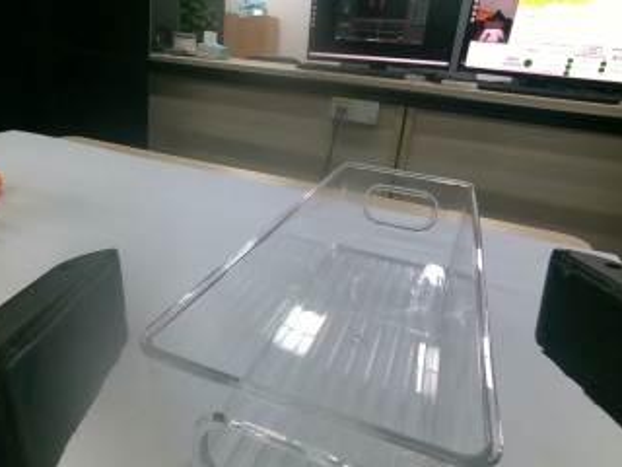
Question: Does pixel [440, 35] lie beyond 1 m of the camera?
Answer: Yes

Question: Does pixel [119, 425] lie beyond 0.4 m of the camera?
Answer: No

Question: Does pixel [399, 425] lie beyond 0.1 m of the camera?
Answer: Yes

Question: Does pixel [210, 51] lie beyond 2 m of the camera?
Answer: No

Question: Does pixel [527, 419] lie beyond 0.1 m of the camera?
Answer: Yes

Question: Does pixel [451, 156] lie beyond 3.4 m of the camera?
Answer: No

